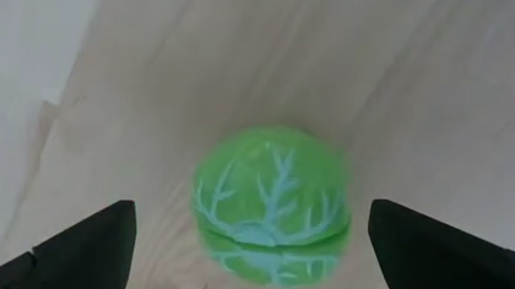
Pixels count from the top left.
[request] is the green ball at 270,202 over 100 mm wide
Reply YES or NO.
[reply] NO
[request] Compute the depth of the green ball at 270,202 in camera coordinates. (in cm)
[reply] Around 10.7 cm.
